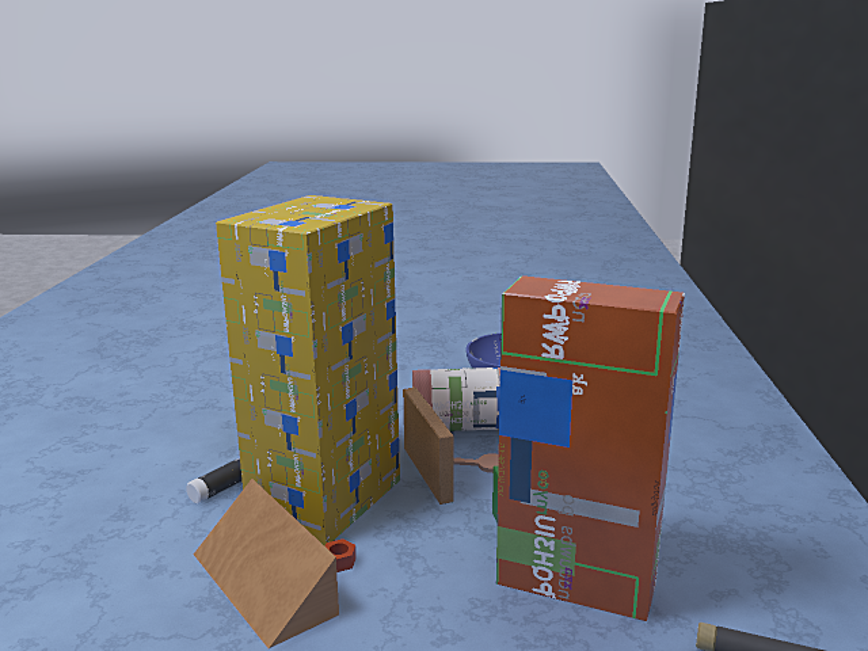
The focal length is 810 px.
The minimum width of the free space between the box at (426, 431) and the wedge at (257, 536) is 0.117 meters.
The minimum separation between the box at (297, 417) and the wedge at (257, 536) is 0.005 meters.
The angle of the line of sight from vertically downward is 70°.
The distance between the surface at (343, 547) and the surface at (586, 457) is 0.176 meters.
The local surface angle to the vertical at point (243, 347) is 0°.
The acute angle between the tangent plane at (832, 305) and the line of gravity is 0°.
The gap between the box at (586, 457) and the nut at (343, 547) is 0.091 meters.
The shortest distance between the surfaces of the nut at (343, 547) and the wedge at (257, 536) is 0.015 meters.
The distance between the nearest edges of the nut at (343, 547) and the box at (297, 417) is 0.009 meters.
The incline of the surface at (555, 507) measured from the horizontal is 90°.
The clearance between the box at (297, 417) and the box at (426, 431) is 0.017 meters.
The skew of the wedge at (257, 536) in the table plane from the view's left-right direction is 53°.
